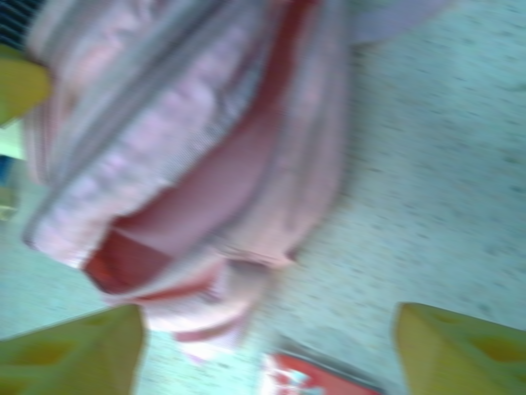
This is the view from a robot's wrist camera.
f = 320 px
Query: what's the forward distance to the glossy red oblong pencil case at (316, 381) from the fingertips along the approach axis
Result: Roughly 2.5 in ahead of the tips.
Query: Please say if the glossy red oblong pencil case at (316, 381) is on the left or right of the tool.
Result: For the glossy red oblong pencil case at (316, 381), it's right.
